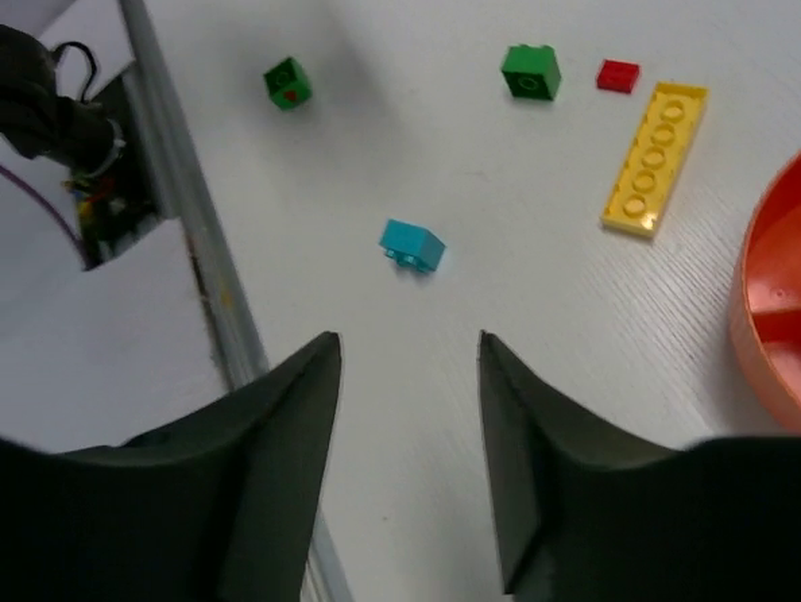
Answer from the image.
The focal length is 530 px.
[request] If the photo is rotated 90 degrees clockwise, which ends up farther right: the small teal brick at (411,244) or the green brick at (529,68)?
A: the small teal brick
B: the green brick
[reply] B
[request] If I drag the tiny red brick at (618,76) straight toward the small teal brick at (411,244), which way does it move in the image, left or right?
A: right
B: left
[reply] B
[request] After turning this image a quarter turn clockwise, is the small teal brick at (411,244) below or above the tiny red brick at (618,76)?
A: below
B: above
[reply] B
[request] With respect to the green brick at (529,68), does a rightward slide of the gripper in the camera image move it toward it or away from it?
A: toward it
B: away from it
[reply] A
